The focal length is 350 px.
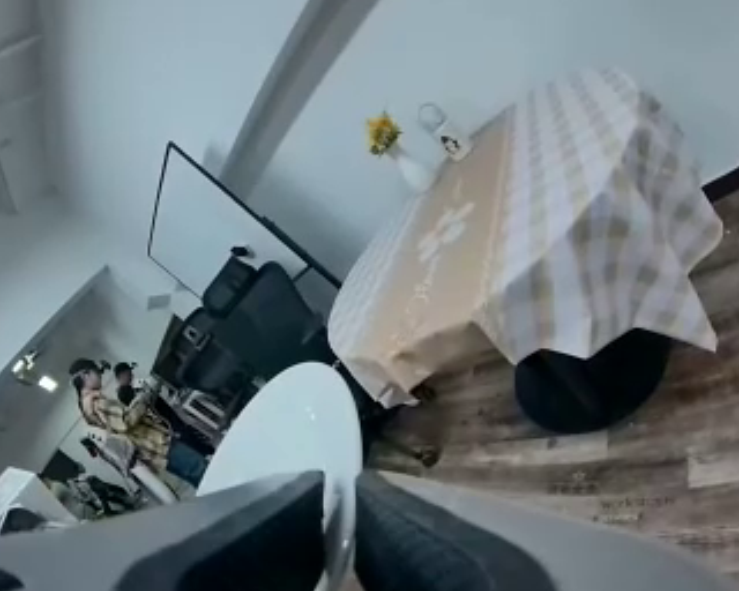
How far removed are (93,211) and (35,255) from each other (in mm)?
640

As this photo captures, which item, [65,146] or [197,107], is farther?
[65,146]

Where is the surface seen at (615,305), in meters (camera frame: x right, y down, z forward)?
(0.349, 0.014, 0.446)

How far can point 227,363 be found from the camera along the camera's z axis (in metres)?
1.589

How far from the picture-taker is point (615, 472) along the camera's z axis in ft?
2.328

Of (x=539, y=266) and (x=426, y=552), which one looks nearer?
(x=426, y=552)

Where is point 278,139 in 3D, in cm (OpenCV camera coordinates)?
(-40.5, -71.0, 146.5)

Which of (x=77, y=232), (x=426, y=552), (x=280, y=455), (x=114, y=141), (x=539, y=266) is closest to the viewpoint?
(x=426, y=552)

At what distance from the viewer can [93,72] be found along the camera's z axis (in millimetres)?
1309

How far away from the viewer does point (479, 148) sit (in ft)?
3.300

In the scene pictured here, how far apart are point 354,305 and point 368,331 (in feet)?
0.739

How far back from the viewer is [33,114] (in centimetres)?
160.8

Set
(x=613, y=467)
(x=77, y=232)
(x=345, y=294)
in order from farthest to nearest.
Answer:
(x=77, y=232) → (x=345, y=294) → (x=613, y=467)

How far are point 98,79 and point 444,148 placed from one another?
1799mm

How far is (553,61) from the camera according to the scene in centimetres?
86.8

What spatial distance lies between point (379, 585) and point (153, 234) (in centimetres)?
226.7

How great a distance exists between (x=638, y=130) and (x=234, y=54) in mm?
1298

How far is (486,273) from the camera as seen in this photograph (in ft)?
1.588

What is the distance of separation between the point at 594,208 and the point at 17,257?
11.587 feet

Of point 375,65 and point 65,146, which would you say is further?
point 65,146

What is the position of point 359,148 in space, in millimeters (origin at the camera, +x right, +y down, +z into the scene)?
(-37, -603, 1369)

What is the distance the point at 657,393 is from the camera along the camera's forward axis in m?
0.750

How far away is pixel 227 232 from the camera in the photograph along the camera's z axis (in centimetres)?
156.4
